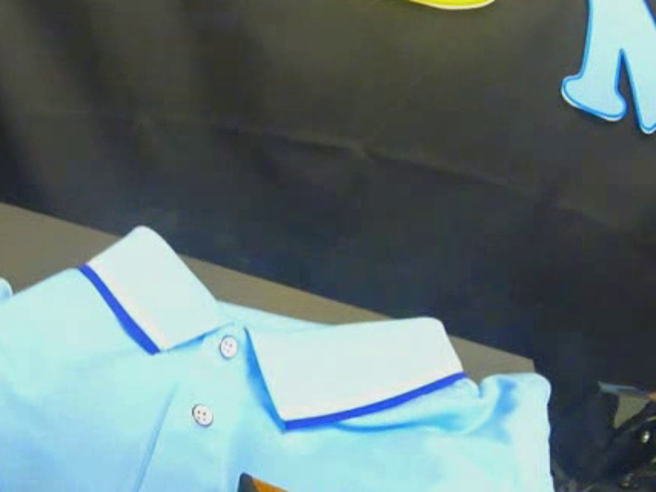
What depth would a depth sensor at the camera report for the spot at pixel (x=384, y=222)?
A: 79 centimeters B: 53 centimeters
A

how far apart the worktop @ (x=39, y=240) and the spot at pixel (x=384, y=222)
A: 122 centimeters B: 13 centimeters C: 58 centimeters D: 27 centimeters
C

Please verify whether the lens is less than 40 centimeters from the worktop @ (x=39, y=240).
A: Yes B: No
A

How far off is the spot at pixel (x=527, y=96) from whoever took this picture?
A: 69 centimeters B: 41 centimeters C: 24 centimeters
A

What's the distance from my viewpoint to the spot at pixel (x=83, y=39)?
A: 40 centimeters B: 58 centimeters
B

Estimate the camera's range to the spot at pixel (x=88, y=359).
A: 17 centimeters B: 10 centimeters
A

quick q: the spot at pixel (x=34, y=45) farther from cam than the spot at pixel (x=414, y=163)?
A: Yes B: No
B

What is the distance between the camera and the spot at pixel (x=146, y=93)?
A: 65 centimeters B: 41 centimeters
A

